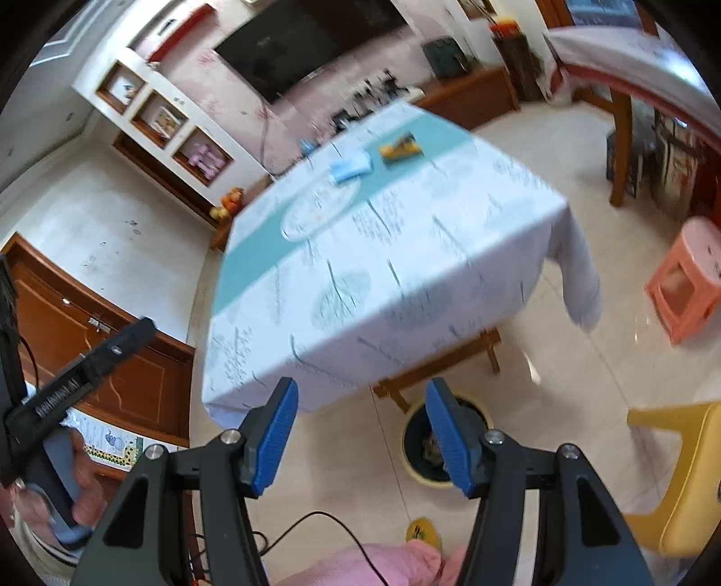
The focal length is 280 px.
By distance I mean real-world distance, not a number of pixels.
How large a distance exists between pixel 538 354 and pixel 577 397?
0.194 metres

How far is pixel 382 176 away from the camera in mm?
451

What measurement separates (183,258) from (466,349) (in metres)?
2.913

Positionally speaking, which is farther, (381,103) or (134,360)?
(134,360)

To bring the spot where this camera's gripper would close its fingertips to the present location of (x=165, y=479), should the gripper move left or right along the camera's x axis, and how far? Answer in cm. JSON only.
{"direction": "left", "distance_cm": 5.3}

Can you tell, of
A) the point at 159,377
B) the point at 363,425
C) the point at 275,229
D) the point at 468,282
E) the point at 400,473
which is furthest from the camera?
the point at 159,377

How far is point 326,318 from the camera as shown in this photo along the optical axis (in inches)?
14.06

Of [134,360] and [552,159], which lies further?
[134,360]

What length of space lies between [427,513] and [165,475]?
0.910 m

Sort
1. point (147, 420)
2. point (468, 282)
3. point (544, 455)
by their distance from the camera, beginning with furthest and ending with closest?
1. point (147, 420)
2. point (468, 282)
3. point (544, 455)

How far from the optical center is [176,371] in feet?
6.439

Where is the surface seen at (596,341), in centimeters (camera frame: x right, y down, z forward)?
(73.7, 9.7, 63.0)

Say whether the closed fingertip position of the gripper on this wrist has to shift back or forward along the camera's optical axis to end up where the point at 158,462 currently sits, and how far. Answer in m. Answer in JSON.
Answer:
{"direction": "back", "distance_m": 0.077}

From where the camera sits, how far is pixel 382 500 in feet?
2.563

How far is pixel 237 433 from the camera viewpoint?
2.85 inches

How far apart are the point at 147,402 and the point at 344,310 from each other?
2.181 meters

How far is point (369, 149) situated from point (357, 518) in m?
1.130

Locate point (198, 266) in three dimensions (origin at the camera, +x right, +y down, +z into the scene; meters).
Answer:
(-1.825, -0.489, 2.660)

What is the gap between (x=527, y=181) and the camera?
27.6 centimetres

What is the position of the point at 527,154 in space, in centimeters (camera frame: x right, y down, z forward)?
(88.4, -82.9, 110.7)

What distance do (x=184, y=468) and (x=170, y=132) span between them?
205.4 centimetres

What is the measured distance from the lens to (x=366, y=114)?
1466 mm

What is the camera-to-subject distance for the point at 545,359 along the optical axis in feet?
2.345

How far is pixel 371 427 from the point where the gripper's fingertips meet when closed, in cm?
90.5

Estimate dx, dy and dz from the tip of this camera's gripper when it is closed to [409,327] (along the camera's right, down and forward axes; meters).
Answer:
(0.058, -0.015, 0.213)

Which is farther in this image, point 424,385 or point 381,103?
point 381,103

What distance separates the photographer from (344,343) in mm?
347
